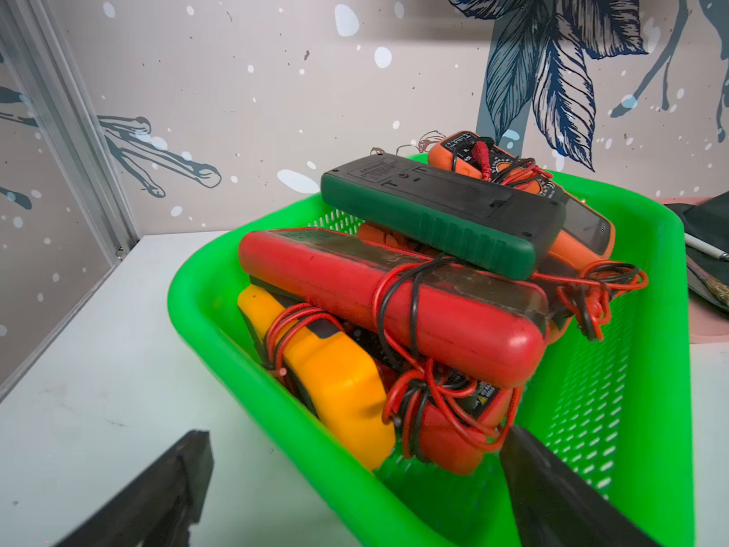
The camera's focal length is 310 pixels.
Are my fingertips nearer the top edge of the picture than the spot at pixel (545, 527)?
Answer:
Yes.
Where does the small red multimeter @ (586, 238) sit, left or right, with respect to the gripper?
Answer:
Right, I think.
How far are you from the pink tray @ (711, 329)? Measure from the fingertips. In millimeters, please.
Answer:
385 millimeters, roughly.
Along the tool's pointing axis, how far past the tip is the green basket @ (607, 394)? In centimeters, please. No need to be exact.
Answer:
I'd say 5 centimeters.
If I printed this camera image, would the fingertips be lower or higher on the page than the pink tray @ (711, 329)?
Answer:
In the camera image, the fingertips appear lower than the pink tray @ (711, 329).
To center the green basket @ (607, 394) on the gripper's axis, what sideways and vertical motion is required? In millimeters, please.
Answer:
The gripper should go 127 millimeters to the right and 36 millimeters down.
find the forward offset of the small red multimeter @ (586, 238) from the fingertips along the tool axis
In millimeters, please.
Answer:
Close to 172 millimeters.
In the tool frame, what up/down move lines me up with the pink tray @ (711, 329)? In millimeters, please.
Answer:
In gripper coordinates, the vertical correction needed to align with the pink tray @ (711, 329) is 91 millimeters down.
